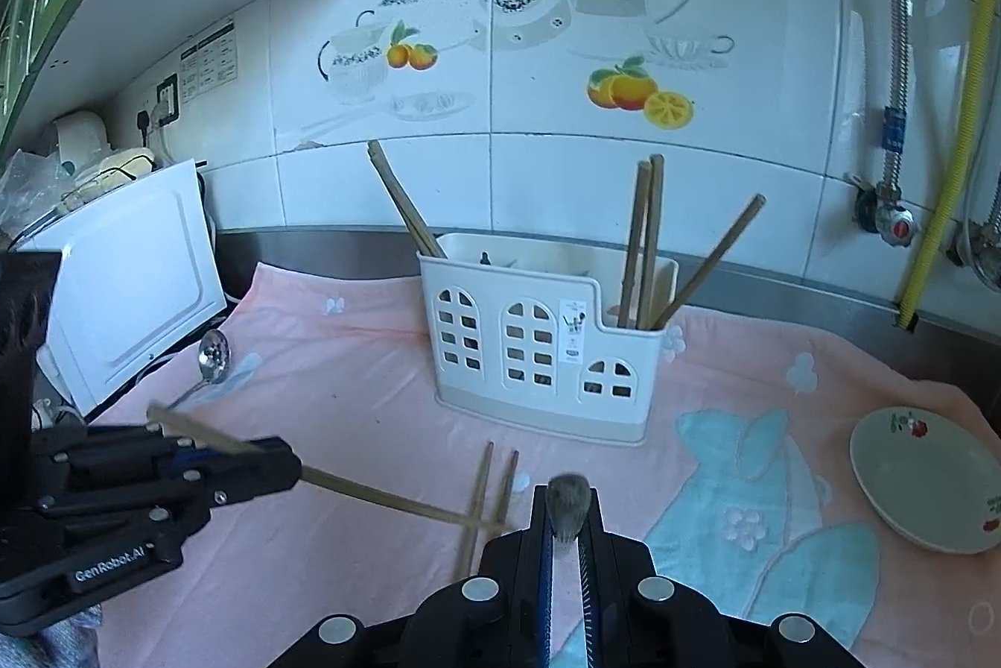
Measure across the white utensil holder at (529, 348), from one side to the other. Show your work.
True span ≈ 15.4 cm
Edges: (522, 426), (549, 241)
Span in pixels = sqrt((549 - 522)^2 + (426 - 241)^2) = 187 px
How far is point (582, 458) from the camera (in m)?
0.363
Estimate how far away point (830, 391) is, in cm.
40.9
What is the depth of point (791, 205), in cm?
37.1
